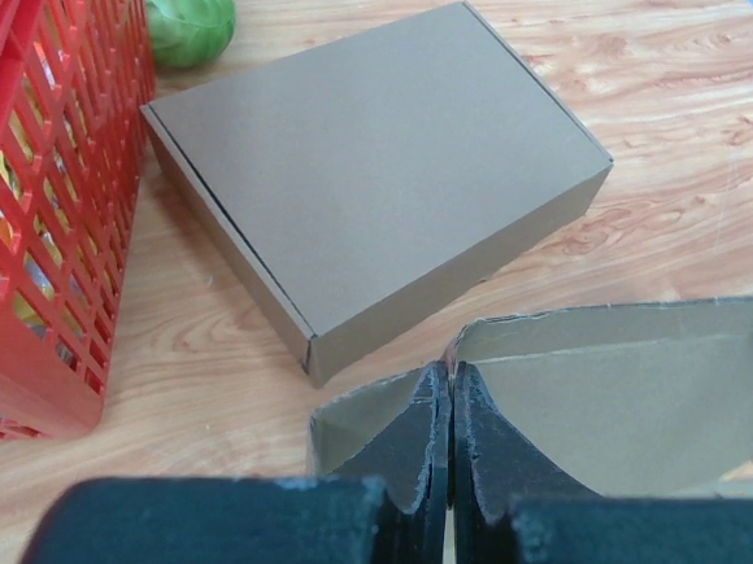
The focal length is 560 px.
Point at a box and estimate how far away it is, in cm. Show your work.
Location: (383, 161)
Opposite edges: (311, 49), (470, 287)
Size in the image = √((470 - 311)² + (287 - 49)²) = 286 px
Actual size ≈ 19.5 cm
Distance from the camera = focal length × actual size / size in the image = 560 × 19.5 / 286 = 38.2 cm
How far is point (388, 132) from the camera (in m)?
0.367
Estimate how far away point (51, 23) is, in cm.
19.6
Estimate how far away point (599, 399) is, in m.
0.190
